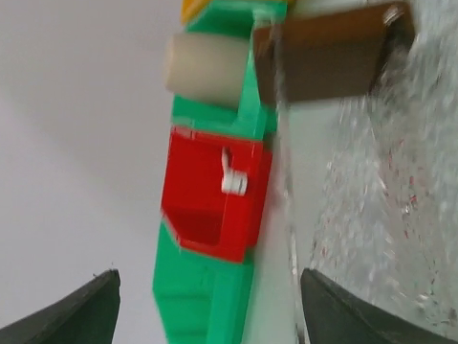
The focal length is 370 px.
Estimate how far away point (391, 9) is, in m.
0.169
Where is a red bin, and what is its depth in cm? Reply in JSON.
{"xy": [214, 217], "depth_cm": 47.3}
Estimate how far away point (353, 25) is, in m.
0.178
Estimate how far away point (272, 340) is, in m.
0.355
